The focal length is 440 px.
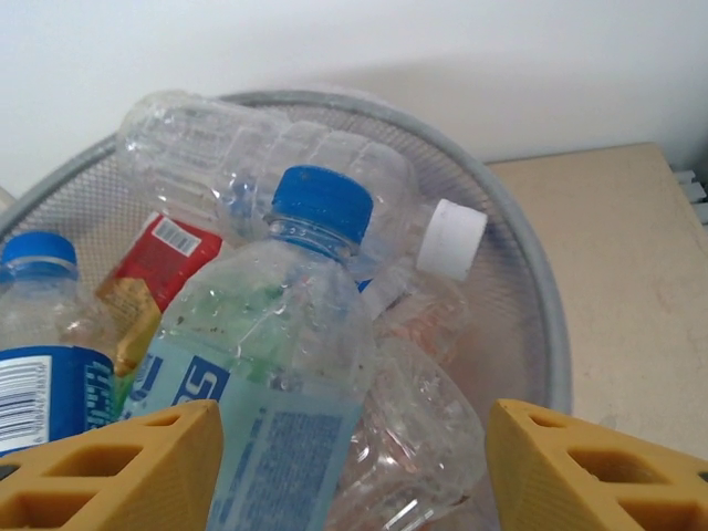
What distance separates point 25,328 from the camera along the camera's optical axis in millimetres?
176

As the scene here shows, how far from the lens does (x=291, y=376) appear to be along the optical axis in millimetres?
113

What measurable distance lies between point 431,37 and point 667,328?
1.174ft

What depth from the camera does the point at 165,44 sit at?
16.64 inches

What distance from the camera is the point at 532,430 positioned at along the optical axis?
0.246ft

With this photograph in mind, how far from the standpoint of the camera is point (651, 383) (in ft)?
1.27

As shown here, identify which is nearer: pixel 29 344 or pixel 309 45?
pixel 29 344

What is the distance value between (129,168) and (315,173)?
107 millimetres

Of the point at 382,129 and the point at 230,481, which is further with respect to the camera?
the point at 382,129

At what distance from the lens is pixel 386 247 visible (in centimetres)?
18.4

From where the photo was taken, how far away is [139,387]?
0.392 ft

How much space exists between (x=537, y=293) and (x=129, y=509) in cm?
13.4

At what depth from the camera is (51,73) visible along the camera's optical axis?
0.45 meters

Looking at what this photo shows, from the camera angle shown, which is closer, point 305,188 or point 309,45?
point 305,188

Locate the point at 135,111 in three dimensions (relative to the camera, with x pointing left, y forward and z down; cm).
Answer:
(9.7, 19.5, -6.8)

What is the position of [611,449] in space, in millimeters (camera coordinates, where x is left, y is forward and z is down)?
(-42, 70, 30)

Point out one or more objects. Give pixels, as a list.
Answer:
- blue-capped bottle (293, 365)

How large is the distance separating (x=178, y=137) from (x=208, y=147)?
0.052ft
